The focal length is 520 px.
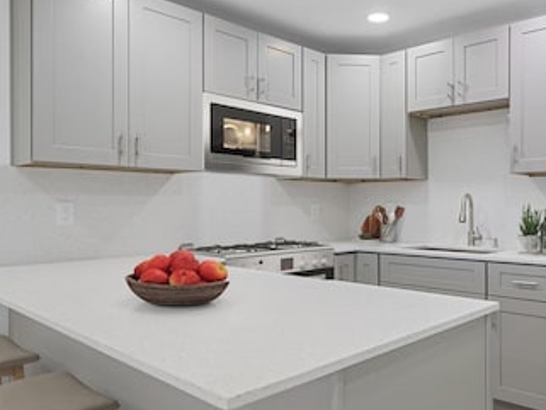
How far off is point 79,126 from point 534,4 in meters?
2.70

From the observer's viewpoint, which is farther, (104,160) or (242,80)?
(242,80)

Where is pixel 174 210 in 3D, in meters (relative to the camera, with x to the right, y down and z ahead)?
(-0.59, 0.03, 3.44)

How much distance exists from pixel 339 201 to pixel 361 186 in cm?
23

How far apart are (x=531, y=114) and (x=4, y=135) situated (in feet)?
9.24

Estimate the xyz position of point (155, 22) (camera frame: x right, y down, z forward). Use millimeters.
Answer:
(-605, -978, 2973)

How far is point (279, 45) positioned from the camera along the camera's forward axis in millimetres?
3579

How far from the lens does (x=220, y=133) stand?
326 centimetres

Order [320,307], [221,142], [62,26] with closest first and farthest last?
[320,307] → [62,26] → [221,142]

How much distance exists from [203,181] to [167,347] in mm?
2528

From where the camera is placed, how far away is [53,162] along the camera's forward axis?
8.80ft

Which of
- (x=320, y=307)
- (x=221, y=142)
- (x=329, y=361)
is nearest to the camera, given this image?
(x=329, y=361)

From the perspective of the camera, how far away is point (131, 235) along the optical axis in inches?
128

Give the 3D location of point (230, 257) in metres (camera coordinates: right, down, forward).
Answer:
(-0.22, 0.30, 3.07)

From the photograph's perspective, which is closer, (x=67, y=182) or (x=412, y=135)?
(x=67, y=182)

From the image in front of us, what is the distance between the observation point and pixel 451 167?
376 cm

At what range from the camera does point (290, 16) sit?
3.54 metres

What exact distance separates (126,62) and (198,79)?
418 millimetres

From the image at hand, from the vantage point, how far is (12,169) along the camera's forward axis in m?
2.83

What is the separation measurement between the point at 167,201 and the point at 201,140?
0.49 meters

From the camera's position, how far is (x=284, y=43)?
3.61m

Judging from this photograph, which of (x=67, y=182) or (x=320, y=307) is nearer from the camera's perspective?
(x=320, y=307)

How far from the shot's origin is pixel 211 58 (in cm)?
321
